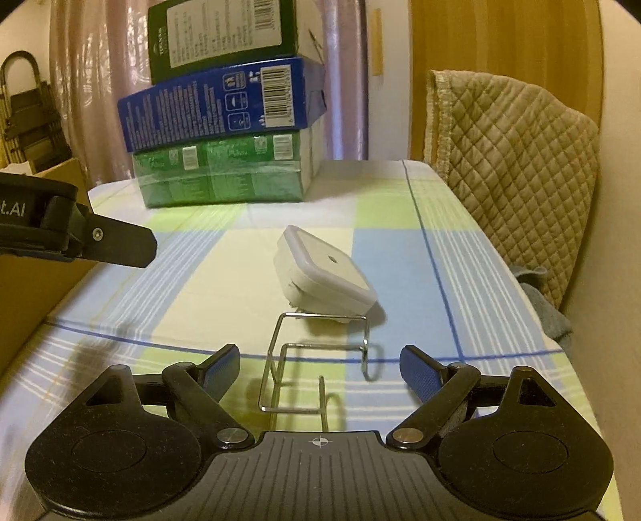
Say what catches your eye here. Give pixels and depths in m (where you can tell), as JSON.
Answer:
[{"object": "checked tablecloth", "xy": [401, 224], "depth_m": 0.324}, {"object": "bent wire hook rack", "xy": [320, 346]}, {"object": "quilted cover", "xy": [512, 160], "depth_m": 0.437}, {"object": "white square plug adapter", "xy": [325, 276], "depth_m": 0.173}]

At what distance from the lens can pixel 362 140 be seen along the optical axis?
1.27m

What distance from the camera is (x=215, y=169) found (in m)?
0.36

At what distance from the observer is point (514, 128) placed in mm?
409

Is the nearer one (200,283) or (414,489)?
(414,489)

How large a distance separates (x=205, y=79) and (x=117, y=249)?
0.30 m

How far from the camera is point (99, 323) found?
0.21 metres

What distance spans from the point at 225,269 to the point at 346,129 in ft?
4.00

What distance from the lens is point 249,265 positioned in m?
0.27

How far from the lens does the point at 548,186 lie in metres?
0.45

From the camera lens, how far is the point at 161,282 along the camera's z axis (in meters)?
0.26

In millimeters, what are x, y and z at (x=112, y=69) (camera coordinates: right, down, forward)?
(-1102, -1109, 1027)

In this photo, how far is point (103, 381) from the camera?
0.07 metres

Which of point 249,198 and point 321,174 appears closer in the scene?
point 249,198

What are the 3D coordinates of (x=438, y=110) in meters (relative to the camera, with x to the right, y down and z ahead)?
(0.206, -0.288, 0.432)

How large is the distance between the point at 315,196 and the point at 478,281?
24.5 centimetres

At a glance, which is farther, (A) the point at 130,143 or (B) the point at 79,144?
(B) the point at 79,144

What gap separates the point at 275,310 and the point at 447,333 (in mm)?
126
